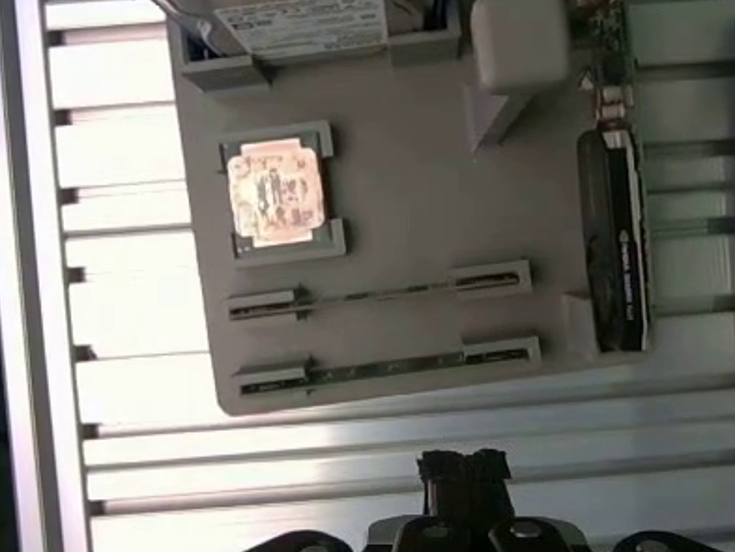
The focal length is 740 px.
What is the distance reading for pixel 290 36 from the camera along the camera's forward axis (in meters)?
0.308

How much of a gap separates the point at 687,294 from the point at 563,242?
0.232 ft

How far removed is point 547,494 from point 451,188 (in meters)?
0.162

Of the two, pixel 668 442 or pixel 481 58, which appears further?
pixel 668 442

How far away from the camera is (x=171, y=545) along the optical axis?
0.388 metres

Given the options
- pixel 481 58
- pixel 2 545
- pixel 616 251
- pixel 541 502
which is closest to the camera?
pixel 481 58

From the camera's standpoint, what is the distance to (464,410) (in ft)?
1.221

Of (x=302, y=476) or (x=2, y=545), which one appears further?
(x=2, y=545)

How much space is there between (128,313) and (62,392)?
2.06 inches

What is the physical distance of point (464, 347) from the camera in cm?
34.5

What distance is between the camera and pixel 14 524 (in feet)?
4.176

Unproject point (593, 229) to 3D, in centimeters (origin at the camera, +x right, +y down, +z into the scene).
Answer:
(9.8, -2.0, 31.1)

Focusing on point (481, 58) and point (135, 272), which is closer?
point (481, 58)

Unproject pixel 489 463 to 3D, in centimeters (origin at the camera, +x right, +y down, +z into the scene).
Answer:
(2.5, 3.8, 15.0)

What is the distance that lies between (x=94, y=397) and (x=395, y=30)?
0.775 ft

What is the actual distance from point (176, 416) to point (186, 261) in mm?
79

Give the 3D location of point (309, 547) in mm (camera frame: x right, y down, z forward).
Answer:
(-8, 38, 104)

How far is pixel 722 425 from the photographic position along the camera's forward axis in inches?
14.23

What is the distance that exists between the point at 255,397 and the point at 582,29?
8.81 inches

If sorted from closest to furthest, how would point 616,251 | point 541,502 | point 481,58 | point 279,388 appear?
point 481,58
point 616,251
point 279,388
point 541,502

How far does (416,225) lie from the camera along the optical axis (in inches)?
14.17

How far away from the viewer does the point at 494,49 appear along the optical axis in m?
0.222

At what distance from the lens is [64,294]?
0.386 metres
